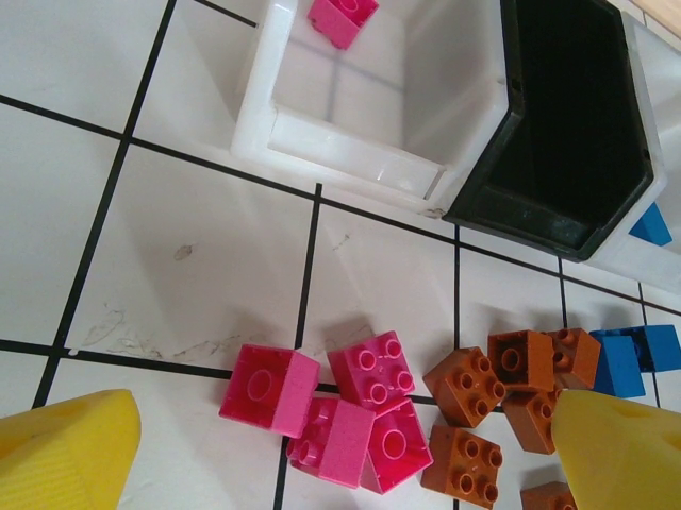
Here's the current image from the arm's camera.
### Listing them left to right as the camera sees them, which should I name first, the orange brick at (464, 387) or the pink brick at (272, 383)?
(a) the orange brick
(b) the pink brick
(b)

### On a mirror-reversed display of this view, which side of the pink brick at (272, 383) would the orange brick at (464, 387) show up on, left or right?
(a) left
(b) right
(a)

